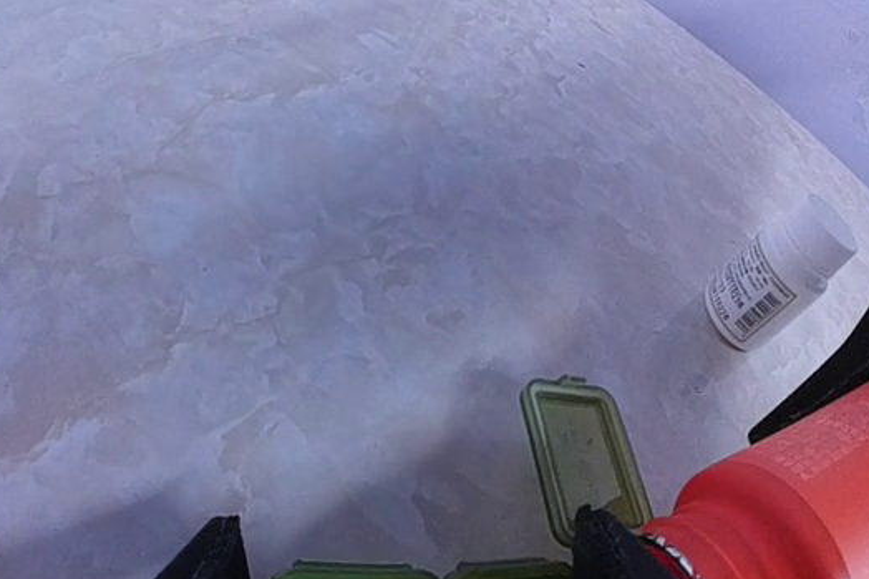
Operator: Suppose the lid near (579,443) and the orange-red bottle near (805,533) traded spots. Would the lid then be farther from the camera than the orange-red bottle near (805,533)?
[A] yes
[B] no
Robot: [B] no
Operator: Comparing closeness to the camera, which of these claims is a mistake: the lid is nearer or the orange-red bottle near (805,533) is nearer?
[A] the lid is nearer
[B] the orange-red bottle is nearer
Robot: [A] the lid is nearer
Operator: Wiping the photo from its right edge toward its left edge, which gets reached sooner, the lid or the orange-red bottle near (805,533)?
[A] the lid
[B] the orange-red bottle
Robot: [B] the orange-red bottle
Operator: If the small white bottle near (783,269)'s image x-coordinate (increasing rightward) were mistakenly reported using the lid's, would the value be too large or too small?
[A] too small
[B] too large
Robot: [A] too small
